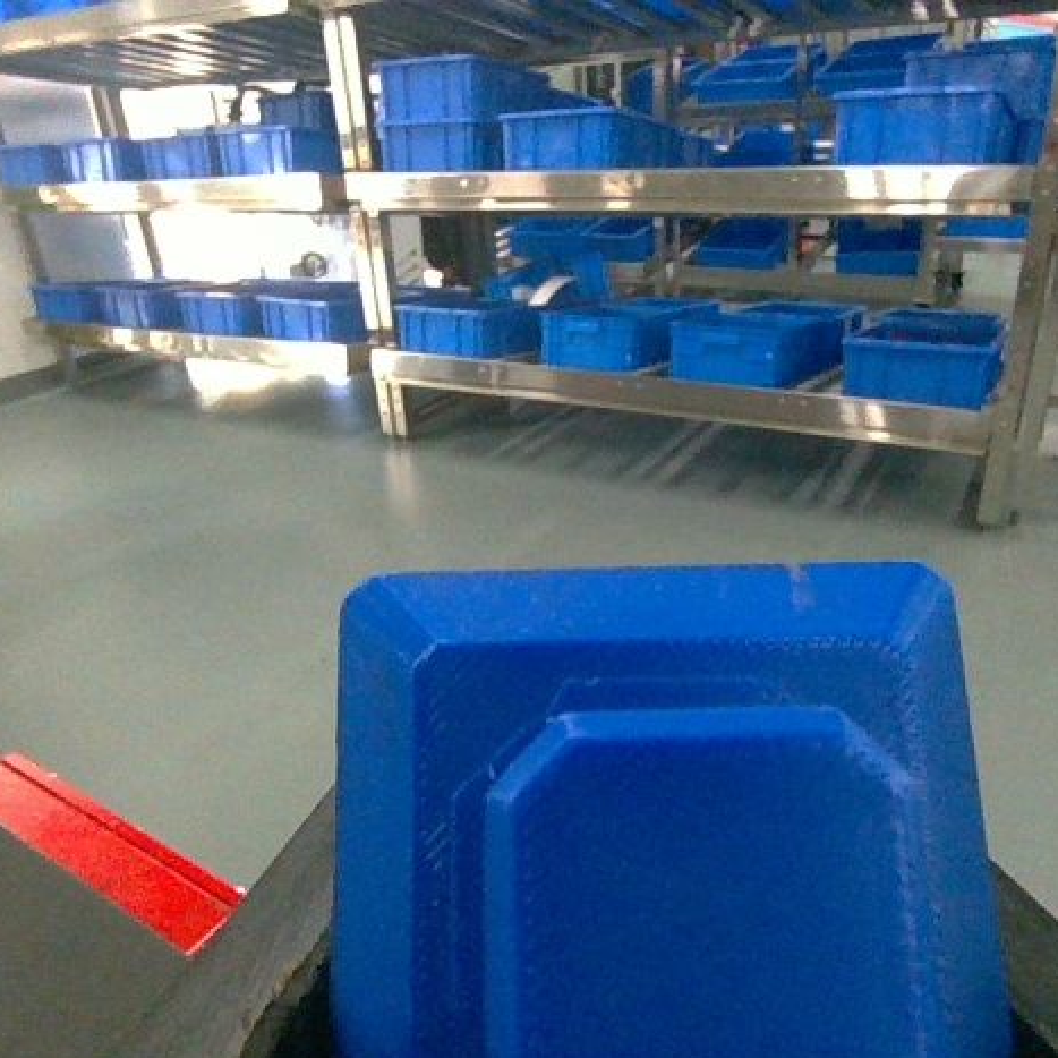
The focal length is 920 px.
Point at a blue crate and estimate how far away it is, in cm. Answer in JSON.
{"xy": [923, 125], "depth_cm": 199.8}
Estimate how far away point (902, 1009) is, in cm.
6.1
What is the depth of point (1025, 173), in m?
1.93
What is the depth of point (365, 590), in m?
0.07
